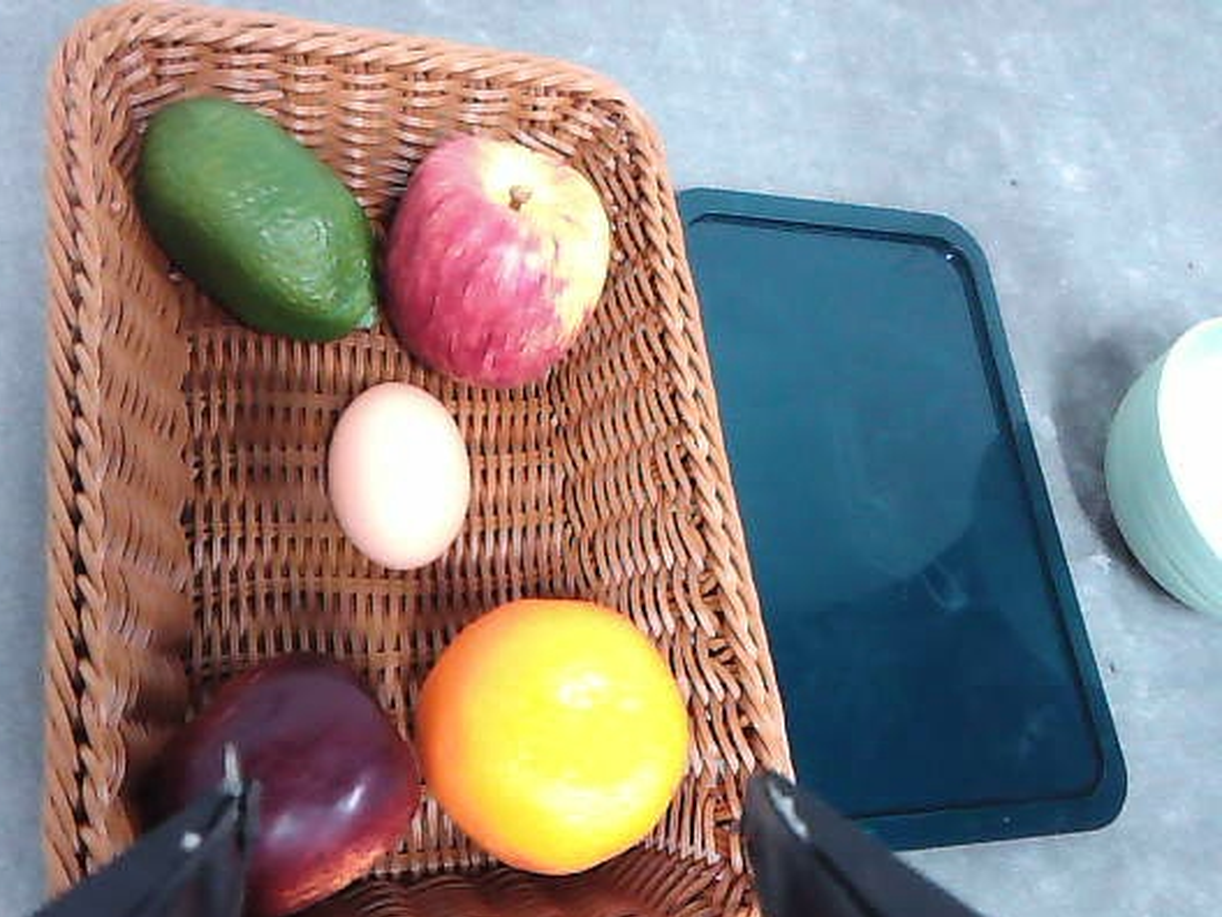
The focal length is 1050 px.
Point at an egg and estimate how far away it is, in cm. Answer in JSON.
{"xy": [396, 452], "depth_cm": 31.5}
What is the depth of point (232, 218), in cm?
31.1
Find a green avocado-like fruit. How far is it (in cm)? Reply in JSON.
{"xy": [241, 207], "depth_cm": 31.1}
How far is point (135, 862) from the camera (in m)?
0.10
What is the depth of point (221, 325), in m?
0.35
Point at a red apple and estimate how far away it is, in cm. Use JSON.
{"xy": [498, 237], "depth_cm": 31.1}
